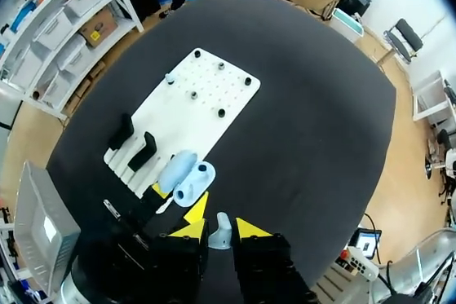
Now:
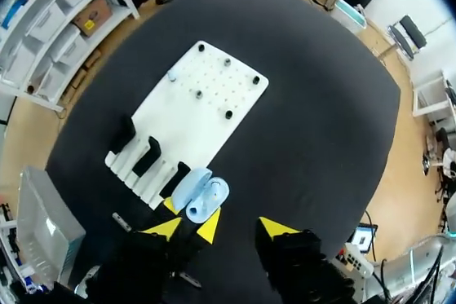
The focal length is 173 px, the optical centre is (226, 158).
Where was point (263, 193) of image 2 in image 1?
[257, 190]
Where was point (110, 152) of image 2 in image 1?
[109, 149]
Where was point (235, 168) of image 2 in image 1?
[227, 162]
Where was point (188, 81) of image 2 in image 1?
[184, 84]
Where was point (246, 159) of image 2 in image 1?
[239, 156]
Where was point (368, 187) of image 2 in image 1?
[366, 185]
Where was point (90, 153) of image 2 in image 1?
[89, 151]
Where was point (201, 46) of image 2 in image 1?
[197, 52]
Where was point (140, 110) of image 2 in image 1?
[140, 110]
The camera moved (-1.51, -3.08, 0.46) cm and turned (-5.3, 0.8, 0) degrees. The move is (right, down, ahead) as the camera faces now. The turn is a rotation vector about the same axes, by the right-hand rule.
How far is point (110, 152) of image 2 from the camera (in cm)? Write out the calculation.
Same point in image 1: (109, 149)
Lens distortion: too large to triangulate
Depth: about 26.1 cm
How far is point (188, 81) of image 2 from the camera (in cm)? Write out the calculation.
Same point in image 1: (184, 84)
Lens distortion: too large to triangulate
Depth: about 27.1 cm
